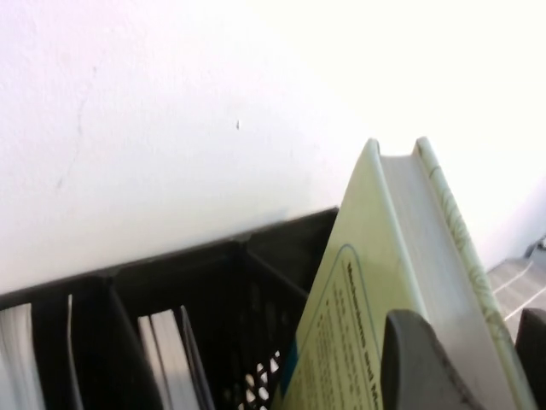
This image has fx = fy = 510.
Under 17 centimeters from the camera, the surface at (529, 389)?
Yes.
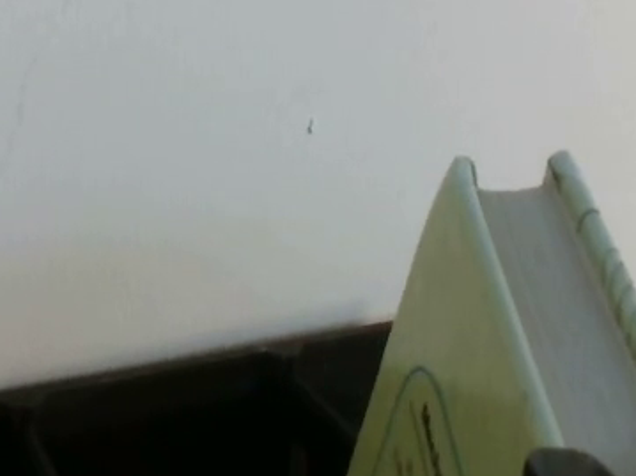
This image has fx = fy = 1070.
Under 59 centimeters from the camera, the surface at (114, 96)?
Yes.
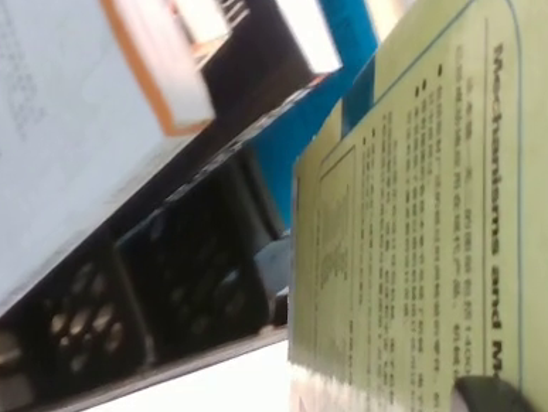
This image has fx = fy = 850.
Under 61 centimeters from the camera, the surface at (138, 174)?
Yes.
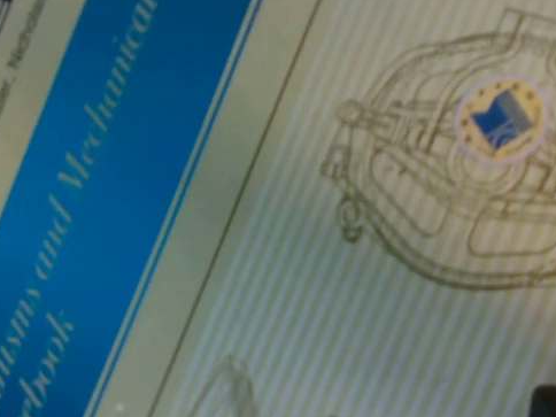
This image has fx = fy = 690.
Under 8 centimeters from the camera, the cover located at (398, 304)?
No.
